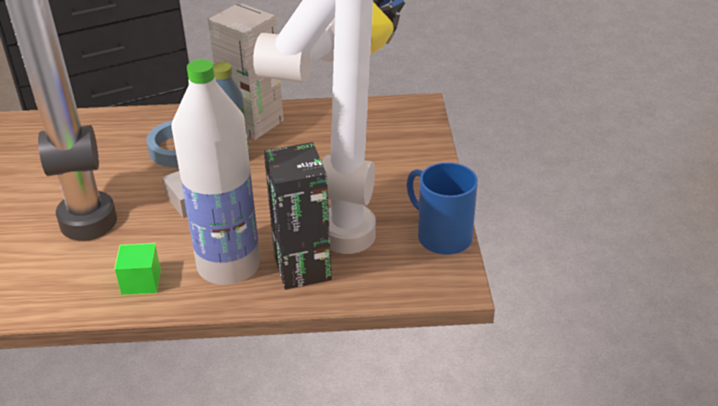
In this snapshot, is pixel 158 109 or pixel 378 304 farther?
pixel 158 109

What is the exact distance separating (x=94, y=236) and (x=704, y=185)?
2063 mm

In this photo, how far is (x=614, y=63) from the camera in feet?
10.881

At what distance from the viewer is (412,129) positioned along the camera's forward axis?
147.0cm

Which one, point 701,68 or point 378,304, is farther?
point 701,68

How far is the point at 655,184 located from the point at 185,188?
1988 millimetres

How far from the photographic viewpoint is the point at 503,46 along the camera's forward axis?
3.423 meters

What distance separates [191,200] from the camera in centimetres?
111.2

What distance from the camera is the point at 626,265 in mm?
2459

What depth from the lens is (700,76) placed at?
127.26 inches

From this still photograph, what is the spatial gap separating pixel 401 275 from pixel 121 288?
373 millimetres

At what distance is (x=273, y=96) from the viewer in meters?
1.446

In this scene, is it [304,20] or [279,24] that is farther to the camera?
[279,24]

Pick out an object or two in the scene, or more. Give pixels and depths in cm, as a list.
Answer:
- bottle (216, 179): 107.9 cm

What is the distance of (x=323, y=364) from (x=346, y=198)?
1098 mm

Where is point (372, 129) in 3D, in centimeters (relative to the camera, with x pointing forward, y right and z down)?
(147.1, 2.2, -12.2)

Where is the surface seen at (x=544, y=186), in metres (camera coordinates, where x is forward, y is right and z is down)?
(2.740, 0.573, -0.051)

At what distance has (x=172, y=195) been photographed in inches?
51.44
